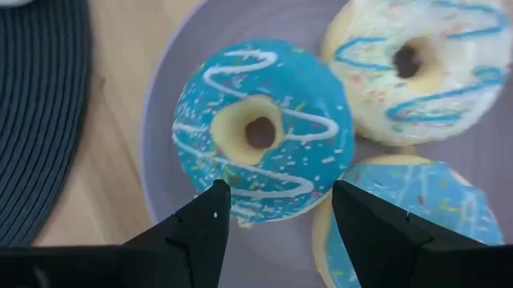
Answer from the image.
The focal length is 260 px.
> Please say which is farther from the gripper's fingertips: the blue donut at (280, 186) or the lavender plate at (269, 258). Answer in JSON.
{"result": "lavender plate"}
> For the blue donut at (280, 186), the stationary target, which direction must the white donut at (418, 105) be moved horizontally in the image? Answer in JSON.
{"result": "left"}
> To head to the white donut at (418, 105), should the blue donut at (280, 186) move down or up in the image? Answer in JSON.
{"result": "up"}
